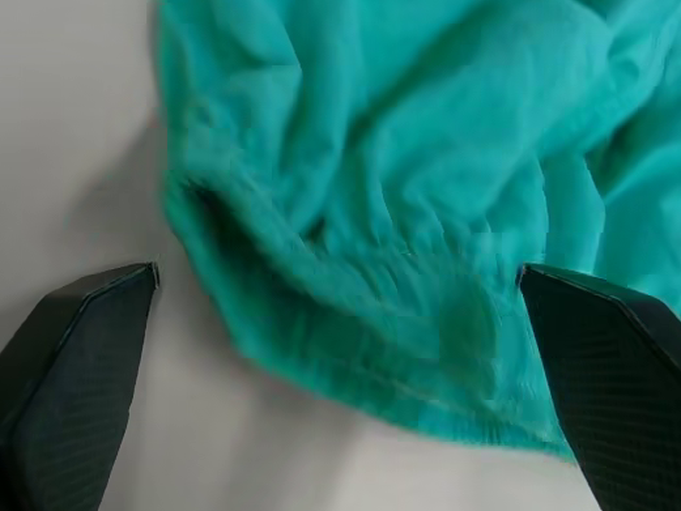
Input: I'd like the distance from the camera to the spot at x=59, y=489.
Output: 0.061 m
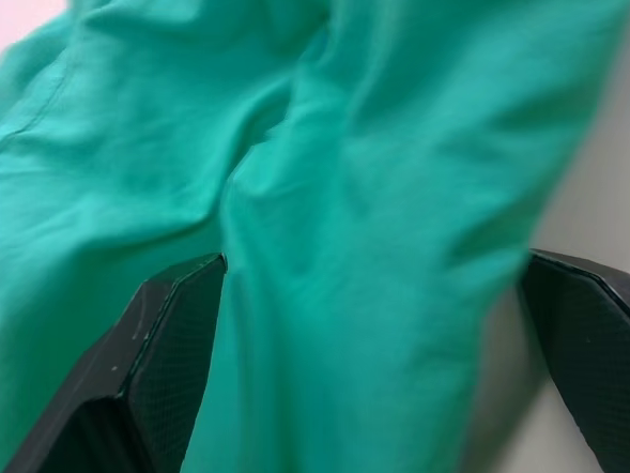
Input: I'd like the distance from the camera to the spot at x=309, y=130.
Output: 0.102 m
